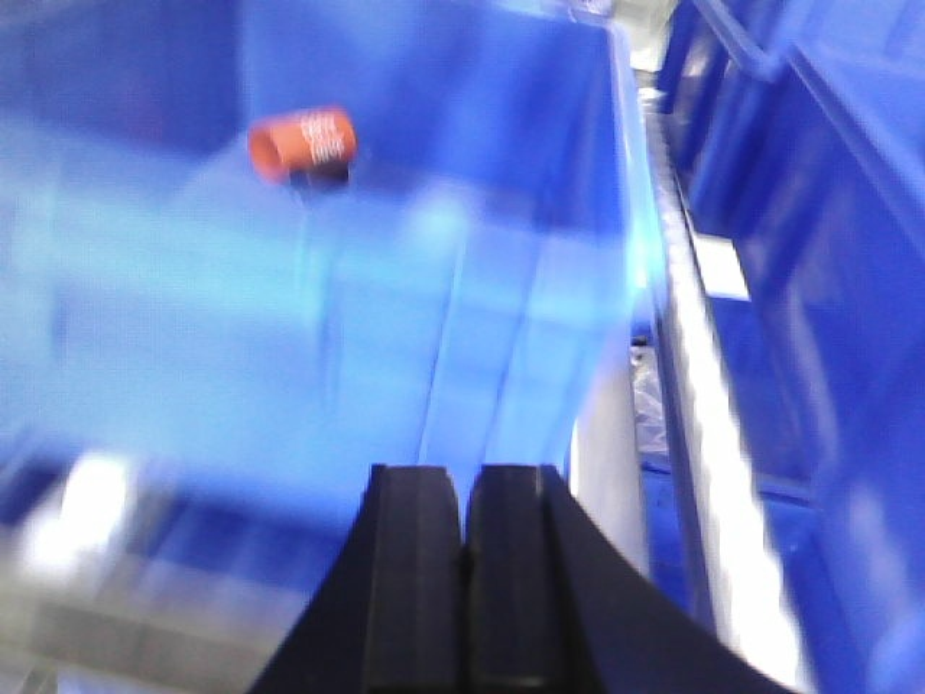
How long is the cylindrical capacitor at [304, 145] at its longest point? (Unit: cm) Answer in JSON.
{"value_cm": 8.8}
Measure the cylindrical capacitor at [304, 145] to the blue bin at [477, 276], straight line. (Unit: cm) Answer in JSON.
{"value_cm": 38.2}
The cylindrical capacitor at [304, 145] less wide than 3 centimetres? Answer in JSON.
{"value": false}
